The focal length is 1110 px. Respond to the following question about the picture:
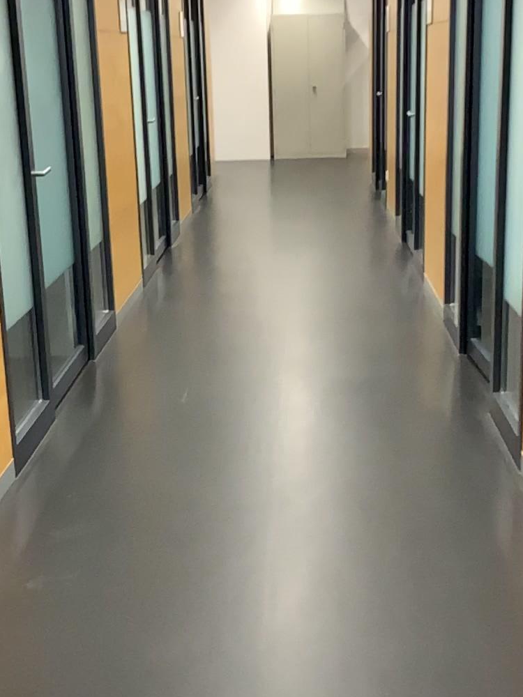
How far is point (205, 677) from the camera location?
8.76 ft

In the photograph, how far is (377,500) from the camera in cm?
368

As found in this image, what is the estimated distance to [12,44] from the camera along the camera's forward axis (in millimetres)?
4013

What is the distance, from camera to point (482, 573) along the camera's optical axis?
3.15 m

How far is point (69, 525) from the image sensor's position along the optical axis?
3.56m

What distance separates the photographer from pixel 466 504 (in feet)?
11.9

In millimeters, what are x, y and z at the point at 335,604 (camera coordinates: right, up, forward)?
(202, -693, 3007)

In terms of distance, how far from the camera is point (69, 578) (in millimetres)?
3200

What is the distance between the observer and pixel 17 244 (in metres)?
4.11

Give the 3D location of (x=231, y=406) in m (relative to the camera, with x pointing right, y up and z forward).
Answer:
(-0.12, -0.24, 4.62)

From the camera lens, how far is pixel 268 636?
286 cm
